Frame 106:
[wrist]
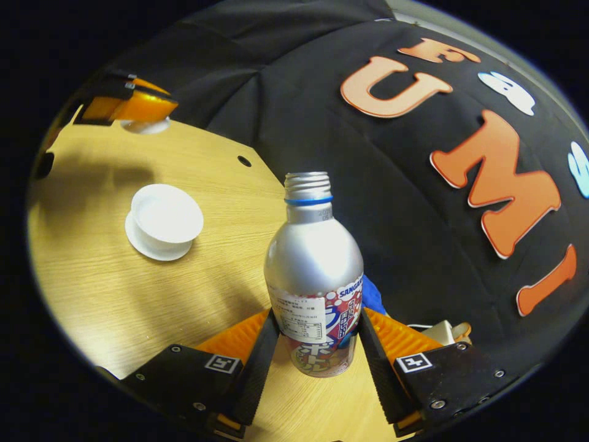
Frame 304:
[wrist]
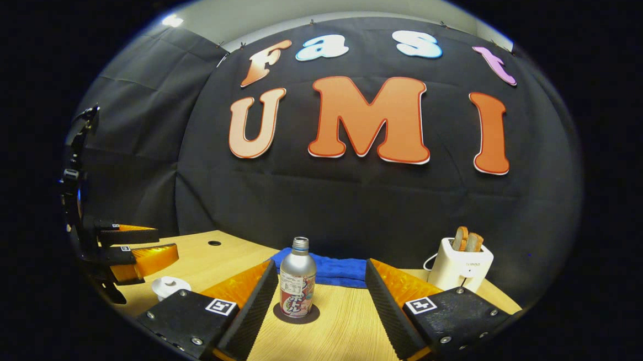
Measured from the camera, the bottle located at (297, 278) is 223 mm away.
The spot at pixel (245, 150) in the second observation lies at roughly 612 mm from the camera.
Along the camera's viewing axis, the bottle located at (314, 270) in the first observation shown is 93 mm out.
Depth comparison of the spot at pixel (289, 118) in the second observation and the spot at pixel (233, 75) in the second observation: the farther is the spot at pixel (233, 75) in the second observation.
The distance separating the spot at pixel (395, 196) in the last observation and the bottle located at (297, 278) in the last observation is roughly 369 mm.
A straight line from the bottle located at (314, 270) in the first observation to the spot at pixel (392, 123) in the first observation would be 500 mm long.
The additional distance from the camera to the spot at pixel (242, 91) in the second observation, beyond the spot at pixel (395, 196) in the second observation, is 201 mm.
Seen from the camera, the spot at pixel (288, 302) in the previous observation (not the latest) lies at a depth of 99 mm.
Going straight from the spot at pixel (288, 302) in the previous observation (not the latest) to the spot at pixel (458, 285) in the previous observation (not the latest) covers 499 mm.
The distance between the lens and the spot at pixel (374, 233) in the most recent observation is 479 mm.
